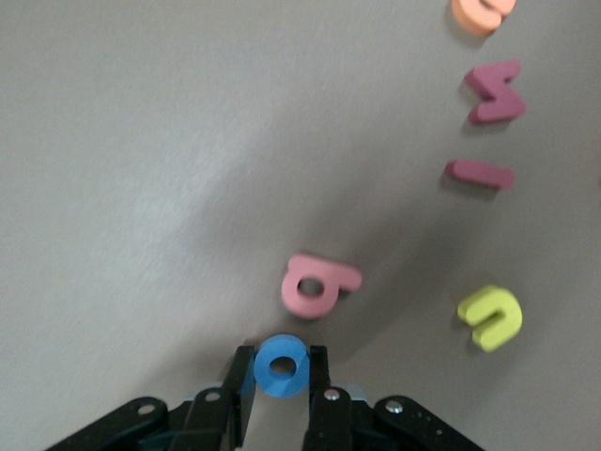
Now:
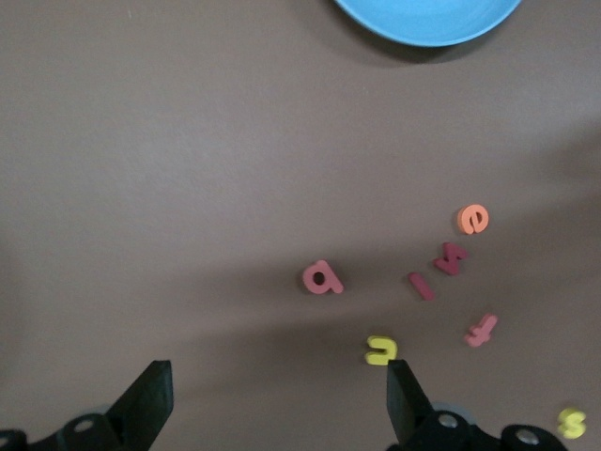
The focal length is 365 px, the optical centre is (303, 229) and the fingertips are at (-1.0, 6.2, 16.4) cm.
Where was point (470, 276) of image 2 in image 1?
[549, 96]
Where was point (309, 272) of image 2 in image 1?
[288, 289]
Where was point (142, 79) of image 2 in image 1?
out of view
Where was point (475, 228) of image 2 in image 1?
[500, 9]
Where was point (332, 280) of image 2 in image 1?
[334, 274]
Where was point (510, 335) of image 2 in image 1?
out of view
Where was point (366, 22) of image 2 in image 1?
out of view
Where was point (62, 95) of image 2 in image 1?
out of view
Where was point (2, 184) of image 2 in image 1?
out of view
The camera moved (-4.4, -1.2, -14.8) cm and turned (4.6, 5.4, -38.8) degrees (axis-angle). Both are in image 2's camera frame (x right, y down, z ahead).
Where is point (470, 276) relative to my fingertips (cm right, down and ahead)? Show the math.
In image 1: (549, 96)
Lens distortion: small
With the camera's turn undone = (549, 96) rotated by (-4.6, -5.4, 38.8) degrees = (520, 292)
Disparity in x = 520 - 470 = 50 px
Pixels from centre = 520 - 303 = 217 px
Depth = (focal length * move right - pixels from centre * move ahead) / disparity = (365 * (-4.4) - 217 * (-14.8)) / 50 = (-1606 - (-3211.6)) / 50 = 1605.6 / 50 = 32.1 cm
Right of the camera ≈ 14.8 cm
Down from the camera ≈ 4.1 cm
Offset = (right, down, depth) - fingertips = (14.8, 4.1, 32.1) - (-1.0, 6.2, 16.4) = (15.8, -2.1, 15.7) cm
Between the fingers? no
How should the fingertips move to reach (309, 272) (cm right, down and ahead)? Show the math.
In image 1: (288, 289)
Lens distortion: small
With the camera's turn undone = (288, 289) rotated by (-4.6, -5.4, 38.8) degrees = (210, 283)
Disparity in x = 210 - 309 = -99 px
Pixels from centre = 210 - 303 = -93 px
Depth = (focal length * move right - pixels from centre * move ahead) / disparity = (365 * (-4.4) - (-93) * (-14.8)) / (-99) = (-1606 - 1376.4) / (-99) = -2982.4 / (-99) = 30.1 cm
Right of the camera = (x - centre x) * depth / focal length = (309 - 303) * 30.1 / 365 = 0.5 cm
Down from the camera = (y - centre y) * depth / focal length = (272 - 229) * 30.1 / 365 = 3.5 cm
Offset = (right, down, depth) - fingertips = (0.5, 3.5, 30.1) - (-1.0, 6.2, 16.4) = (1.5, -2.7, 13.7) cm
Between the fingers? no
